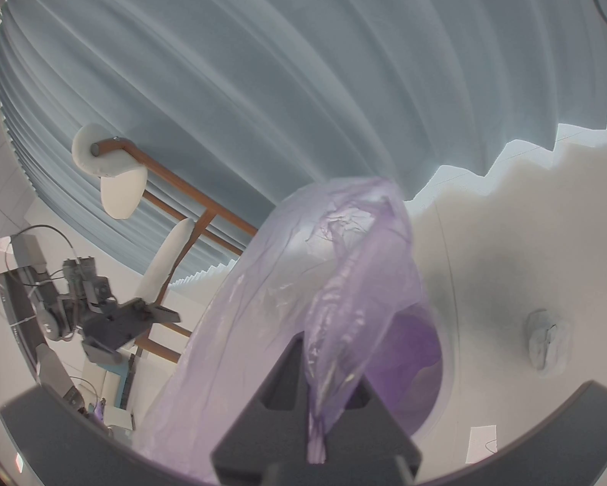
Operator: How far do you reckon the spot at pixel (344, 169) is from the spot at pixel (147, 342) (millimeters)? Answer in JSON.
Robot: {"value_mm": 643}
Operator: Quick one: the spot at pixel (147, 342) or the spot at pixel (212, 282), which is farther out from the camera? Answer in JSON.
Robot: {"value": "spot at pixel (212, 282)"}
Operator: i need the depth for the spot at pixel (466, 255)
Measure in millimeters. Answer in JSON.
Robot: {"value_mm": 347}
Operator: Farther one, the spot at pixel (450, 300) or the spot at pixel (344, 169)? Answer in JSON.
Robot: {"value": "spot at pixel (344, 169)"}
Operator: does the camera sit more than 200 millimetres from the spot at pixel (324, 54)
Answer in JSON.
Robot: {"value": true}
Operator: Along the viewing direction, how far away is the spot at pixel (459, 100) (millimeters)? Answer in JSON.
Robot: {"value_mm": 274}
